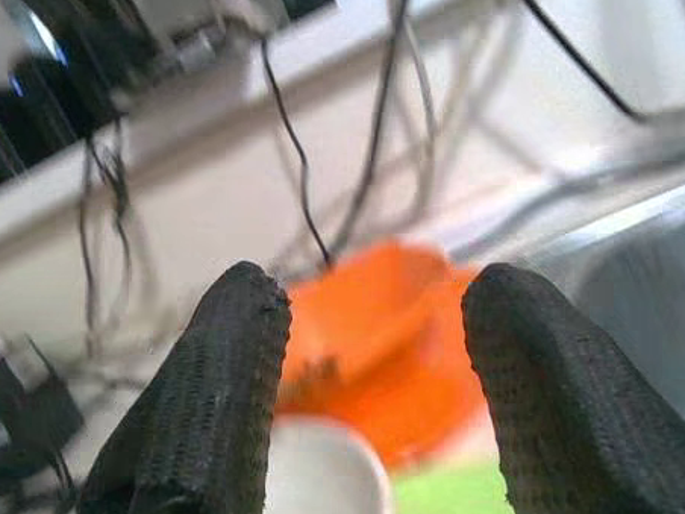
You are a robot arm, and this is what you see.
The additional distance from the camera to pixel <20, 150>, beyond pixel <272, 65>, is 104 mm.
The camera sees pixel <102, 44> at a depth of 566 mm.
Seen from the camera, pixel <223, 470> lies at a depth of 61 mm.
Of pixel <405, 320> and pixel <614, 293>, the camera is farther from pixel <614, 293>.
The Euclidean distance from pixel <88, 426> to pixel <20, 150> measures 289 mm.
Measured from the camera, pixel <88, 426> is 594 mm away.
